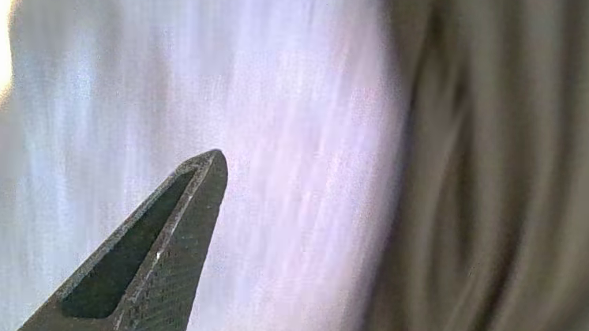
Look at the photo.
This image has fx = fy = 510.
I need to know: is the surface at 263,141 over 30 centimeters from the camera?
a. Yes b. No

b. No

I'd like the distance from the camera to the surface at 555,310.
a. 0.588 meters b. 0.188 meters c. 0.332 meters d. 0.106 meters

b. 0.188 meters

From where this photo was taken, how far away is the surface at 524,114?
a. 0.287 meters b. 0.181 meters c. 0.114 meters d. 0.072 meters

b. 0.181 meters

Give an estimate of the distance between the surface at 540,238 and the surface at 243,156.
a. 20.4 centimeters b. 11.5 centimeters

b. 11.5 centimeters

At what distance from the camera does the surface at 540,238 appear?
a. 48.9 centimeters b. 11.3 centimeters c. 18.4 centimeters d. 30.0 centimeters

c. 18.4 centimeters

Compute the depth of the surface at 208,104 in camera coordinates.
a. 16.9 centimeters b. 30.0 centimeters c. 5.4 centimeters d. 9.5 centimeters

a. 16.9 centimeters

